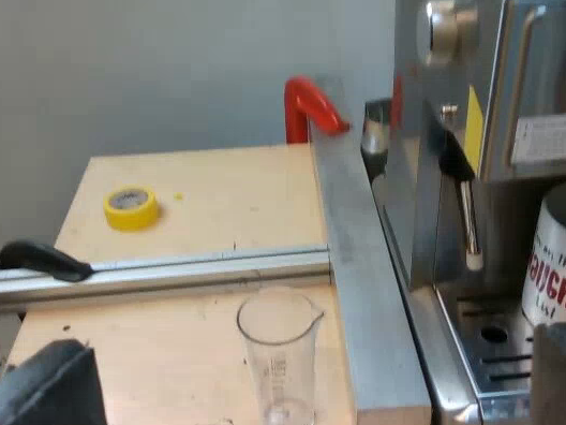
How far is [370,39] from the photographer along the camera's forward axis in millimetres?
936

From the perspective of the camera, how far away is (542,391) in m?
0.112

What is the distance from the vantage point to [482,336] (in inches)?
18.63

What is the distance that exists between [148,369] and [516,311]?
0.298 metres

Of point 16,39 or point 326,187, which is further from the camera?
point 16,39

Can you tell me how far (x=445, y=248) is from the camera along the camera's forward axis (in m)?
0.501

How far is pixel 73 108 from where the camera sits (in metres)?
0.936

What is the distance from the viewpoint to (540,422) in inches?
4.48

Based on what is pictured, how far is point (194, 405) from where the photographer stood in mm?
505

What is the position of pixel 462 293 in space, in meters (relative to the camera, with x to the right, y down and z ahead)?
(0.142, 0.064, 0.511)

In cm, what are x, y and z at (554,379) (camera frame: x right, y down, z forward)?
(4.5, 2.8, 10.6)

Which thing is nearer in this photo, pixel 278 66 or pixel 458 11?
pixel 458 11

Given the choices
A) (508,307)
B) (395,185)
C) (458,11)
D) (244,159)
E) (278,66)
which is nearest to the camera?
(458,11)

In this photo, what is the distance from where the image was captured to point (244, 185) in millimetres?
757

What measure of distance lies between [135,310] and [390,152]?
0.889 ft

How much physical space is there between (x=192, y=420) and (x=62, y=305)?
0.189 metres

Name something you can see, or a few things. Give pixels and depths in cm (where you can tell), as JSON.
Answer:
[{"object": "yellow tape roll", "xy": [130, 207], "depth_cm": 69.7}, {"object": "red clamp", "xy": [309, 108], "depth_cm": 78.2}, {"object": "thick metal bar", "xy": [371, 293], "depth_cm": 52.6}, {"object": "thin rail", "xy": [165, 274], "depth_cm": 59.8}, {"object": "steel espresso machine", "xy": [508, 99], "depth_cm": 30.3}, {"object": "empty measuring glass", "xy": [279, 361]}]

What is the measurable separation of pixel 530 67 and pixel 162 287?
406 mm
